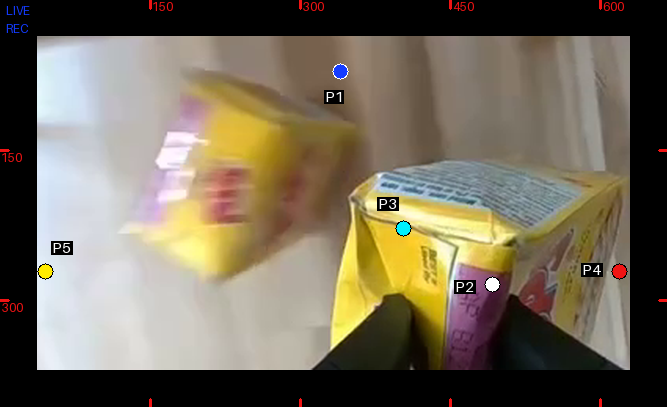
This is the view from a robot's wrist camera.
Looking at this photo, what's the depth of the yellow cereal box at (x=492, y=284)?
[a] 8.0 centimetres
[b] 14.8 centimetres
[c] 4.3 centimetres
[a]
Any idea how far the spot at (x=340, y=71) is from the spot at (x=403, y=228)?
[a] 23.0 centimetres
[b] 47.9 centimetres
[a]
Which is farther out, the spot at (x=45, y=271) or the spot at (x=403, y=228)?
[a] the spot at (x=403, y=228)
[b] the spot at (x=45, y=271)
[b]
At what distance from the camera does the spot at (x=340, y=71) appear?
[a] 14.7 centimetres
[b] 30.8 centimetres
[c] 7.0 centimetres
[b]
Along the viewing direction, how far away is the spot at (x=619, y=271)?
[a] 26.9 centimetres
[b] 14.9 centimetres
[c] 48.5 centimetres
[a]
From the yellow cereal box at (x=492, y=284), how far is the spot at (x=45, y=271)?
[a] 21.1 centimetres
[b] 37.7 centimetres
[b]
